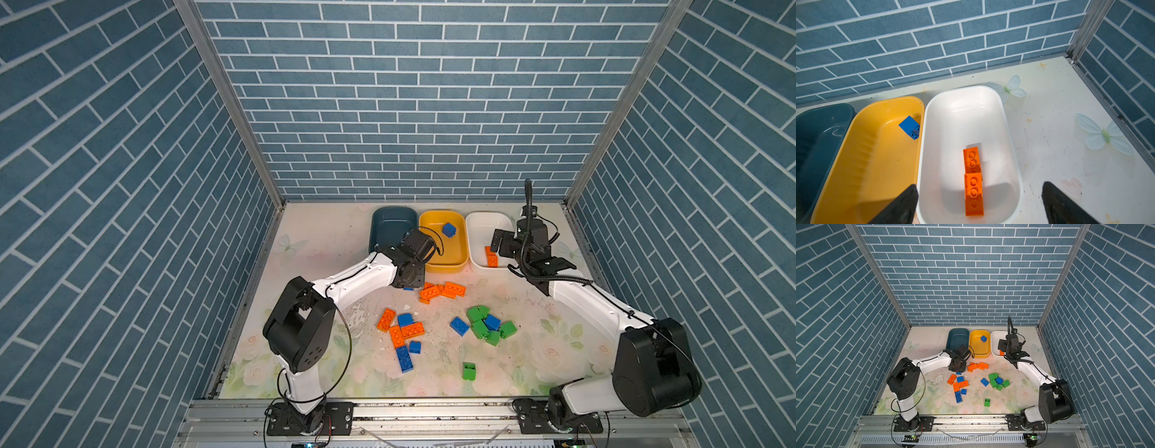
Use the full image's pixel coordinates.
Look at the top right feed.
- Give the distance from the end effector fingertips to the lone blue brick at (910, 127). Answer in inches.
= 10.0
